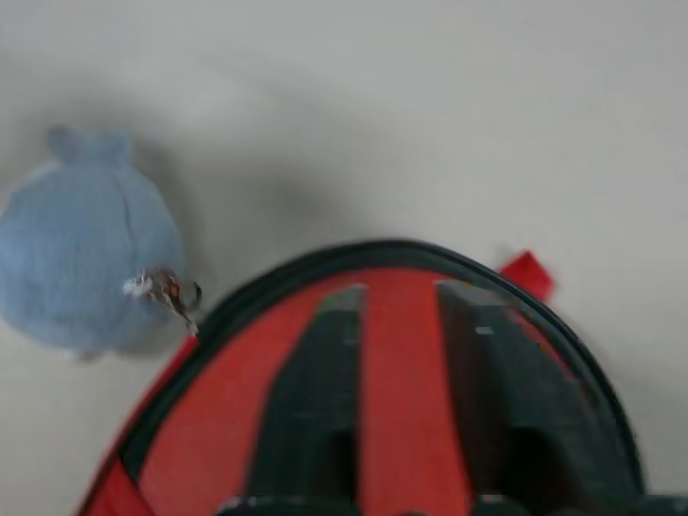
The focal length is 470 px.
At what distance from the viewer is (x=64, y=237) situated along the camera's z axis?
191mm

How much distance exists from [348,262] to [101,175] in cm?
11.7

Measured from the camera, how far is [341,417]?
0.062 metres

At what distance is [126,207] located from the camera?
0.661 feet

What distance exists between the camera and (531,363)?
7.0 centimetres

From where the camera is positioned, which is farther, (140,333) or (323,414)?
(140,333)

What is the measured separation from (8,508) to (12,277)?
86 mm

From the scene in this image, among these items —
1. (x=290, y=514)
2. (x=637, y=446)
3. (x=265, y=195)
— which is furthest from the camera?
(x=265, y=195)

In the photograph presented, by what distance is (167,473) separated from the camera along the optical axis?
0.570ft

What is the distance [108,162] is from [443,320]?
7.24 inches

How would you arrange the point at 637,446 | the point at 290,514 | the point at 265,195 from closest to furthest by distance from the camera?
the point at 290,514 → the point at 637,446 → the point at 265,195

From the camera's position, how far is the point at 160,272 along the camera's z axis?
0.199m

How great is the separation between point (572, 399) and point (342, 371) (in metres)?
0.033

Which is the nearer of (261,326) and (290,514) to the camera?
(290,514)

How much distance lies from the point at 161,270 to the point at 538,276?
0.544 ft

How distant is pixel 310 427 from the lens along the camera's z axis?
61 millimetres

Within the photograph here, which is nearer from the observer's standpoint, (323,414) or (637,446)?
(323,414)

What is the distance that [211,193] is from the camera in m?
0.256

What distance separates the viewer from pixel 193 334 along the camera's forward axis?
198 mm

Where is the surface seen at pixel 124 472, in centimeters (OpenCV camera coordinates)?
(-8.2, 8.1, 17.5)

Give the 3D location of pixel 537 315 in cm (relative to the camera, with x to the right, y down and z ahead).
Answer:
(7.9, 2.4, 19.1)

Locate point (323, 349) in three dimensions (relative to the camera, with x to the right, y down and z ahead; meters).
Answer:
(-0.003, 0.014, 0.073)

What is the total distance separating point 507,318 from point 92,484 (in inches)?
6.74
